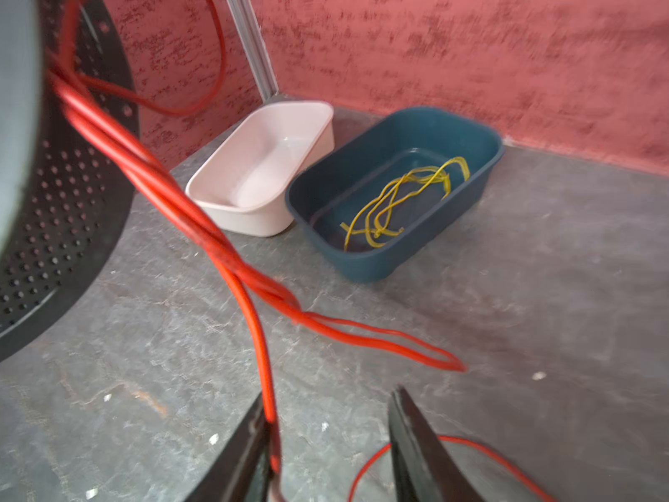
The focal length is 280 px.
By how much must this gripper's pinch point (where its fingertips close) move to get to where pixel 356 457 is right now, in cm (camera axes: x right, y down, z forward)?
(2.0, 10.6, 13.6)

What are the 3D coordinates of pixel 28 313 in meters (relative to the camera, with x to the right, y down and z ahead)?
(-0.116, 0.022, 0.105)

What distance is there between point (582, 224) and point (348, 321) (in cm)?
27.2

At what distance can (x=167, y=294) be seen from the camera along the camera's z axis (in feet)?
1.228

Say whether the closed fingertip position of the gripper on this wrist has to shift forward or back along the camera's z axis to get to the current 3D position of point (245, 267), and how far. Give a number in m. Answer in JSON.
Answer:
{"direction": "back", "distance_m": 0.026}

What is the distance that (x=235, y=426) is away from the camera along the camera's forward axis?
262 millimetres

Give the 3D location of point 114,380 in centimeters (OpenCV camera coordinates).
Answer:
(-24.8, 13.5, 31.5)

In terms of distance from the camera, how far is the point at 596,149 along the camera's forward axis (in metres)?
0.373

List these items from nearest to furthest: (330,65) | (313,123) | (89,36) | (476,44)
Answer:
1. (89,36)
2. (476,44)
3. (313,123)
4. (330,65)

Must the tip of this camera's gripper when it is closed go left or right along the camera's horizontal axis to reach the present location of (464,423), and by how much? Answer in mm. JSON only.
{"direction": "right", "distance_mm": 107}

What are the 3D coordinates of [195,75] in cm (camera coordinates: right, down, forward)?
(-30.2, -35.6, 59.5)

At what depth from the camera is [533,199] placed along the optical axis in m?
0.344

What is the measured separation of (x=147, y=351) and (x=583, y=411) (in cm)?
42.1

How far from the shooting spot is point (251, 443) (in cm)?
7.0

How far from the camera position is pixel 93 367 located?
1.085 feet

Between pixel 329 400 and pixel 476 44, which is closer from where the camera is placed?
pixel 329 400

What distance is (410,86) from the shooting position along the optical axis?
48.1 centimetres

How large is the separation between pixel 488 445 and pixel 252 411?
218 millimetres

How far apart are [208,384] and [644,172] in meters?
0.536

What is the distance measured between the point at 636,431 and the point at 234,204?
1.608 ft

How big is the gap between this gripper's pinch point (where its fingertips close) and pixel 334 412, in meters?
0.179

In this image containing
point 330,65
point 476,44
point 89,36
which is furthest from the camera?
point 330,65

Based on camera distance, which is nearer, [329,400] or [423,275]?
[329,400]

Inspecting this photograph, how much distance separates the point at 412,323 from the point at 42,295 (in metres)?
0.266

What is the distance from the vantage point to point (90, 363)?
334 mm

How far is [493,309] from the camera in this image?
0.278 m

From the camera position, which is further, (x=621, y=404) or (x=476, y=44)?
(x=476, y=44)
